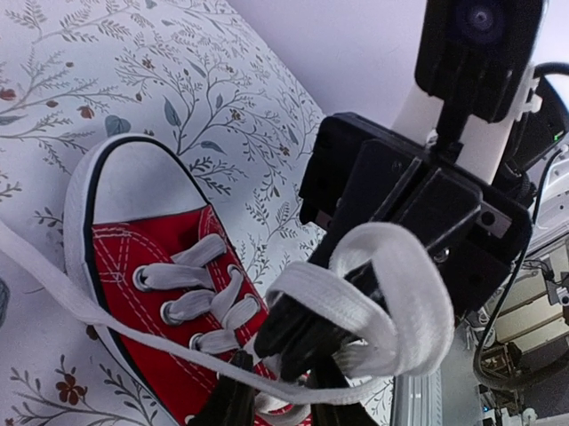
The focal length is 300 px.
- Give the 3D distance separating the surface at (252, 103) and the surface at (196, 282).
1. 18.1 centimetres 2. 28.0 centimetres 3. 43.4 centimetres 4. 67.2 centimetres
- 2
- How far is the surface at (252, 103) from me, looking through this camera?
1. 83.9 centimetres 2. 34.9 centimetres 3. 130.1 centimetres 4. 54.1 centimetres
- 2
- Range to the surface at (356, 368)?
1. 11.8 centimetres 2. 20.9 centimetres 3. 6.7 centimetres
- 3
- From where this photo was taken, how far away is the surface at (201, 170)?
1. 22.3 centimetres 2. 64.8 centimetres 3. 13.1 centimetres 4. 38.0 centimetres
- 1
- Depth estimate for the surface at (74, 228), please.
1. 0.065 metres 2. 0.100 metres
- 2
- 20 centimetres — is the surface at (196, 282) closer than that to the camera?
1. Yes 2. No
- 1
